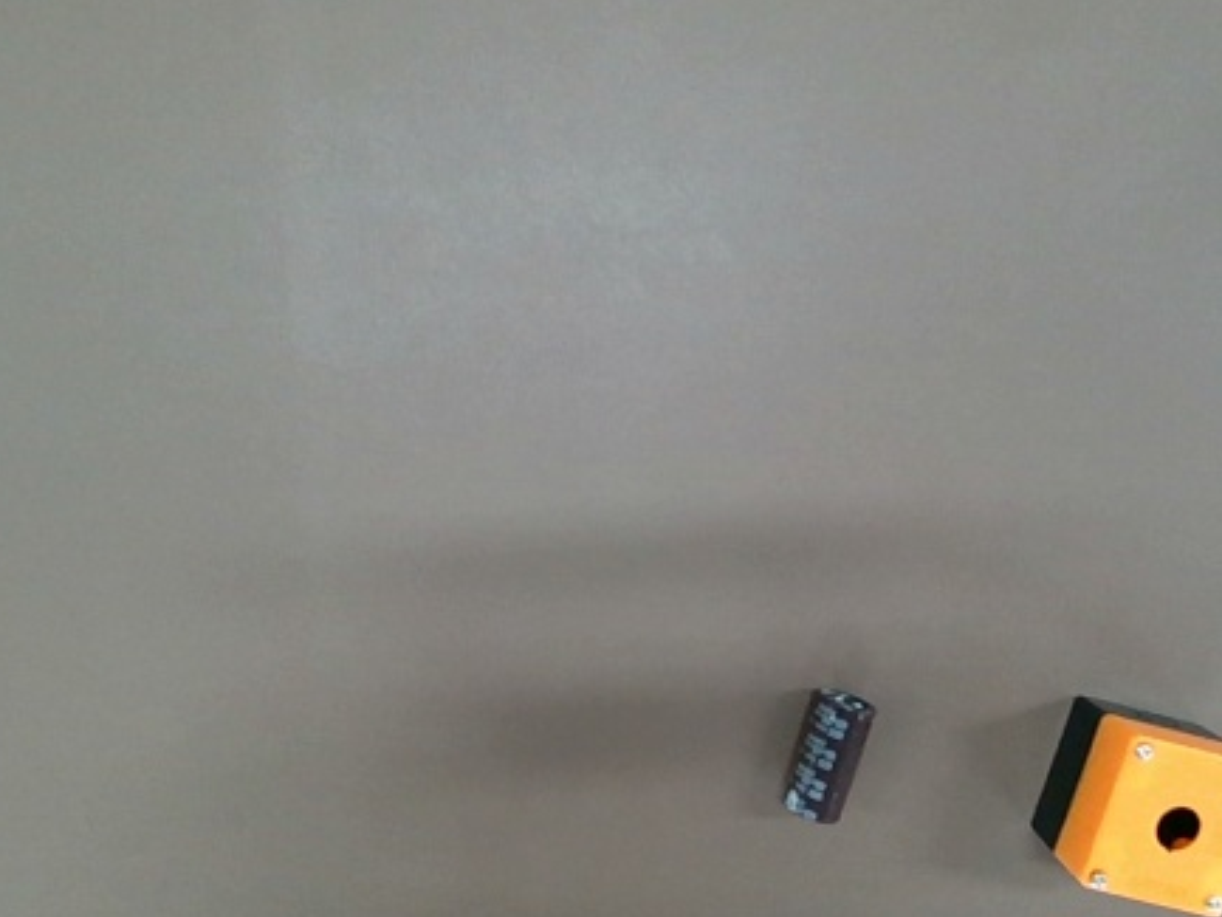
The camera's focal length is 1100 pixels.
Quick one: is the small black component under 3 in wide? Yep
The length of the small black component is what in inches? 2.6 in
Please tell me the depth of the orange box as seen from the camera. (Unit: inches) 19.7 in
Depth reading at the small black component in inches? 20.9 in
